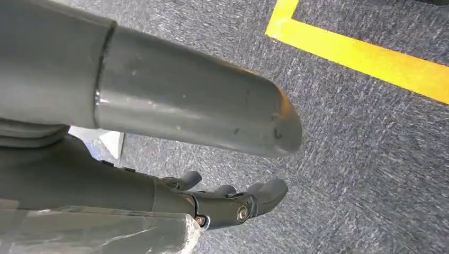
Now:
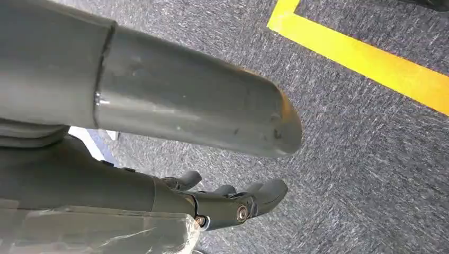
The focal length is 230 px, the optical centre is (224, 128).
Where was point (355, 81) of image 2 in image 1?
[360, 81]
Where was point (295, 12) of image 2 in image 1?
[292, 17]
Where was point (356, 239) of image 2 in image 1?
[377, 244]
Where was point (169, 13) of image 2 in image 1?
[165, 28]
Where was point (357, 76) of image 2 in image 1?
[362, 76]
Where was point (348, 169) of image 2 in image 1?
[361, 171]
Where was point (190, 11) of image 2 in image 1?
[187, 25]
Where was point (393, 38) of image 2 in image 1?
[394, 35]
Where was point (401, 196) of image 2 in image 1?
[420, 196]
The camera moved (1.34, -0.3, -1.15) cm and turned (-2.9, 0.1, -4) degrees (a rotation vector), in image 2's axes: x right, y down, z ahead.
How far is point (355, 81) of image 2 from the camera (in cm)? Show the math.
Same point in image 1: (360, 81)
Lens distortion: small
With the camera's turn undone = (360, 81) rotated by (2.9, -0.1, 4) degrees = (364, 79)
Parallax in x = 364 - 355 = 9 px, too small to triangulate
Estimated depth: about 50.1 cm
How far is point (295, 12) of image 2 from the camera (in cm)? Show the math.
Same point in image 1: (292, 17)
Lens distortion: small
With the camera's turn undone = (292, 17) rotated by (2.9, -0.1, 4) degrees = (301, 8)
Parallax in x = 301 - 295 = 6 px, too small to triangulate
Estimated depth: about 55.9 cm
